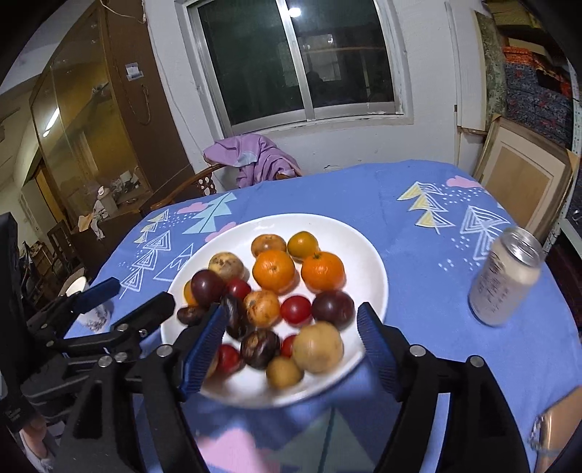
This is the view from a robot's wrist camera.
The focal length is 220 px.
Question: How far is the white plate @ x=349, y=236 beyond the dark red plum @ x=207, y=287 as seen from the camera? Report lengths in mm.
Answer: About 58 millimeters.

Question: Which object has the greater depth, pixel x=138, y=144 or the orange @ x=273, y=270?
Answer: Pixel x=138, y=144.

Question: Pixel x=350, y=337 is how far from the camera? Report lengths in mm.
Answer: About 190 millimeters.

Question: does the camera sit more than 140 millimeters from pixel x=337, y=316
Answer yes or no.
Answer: Yes.

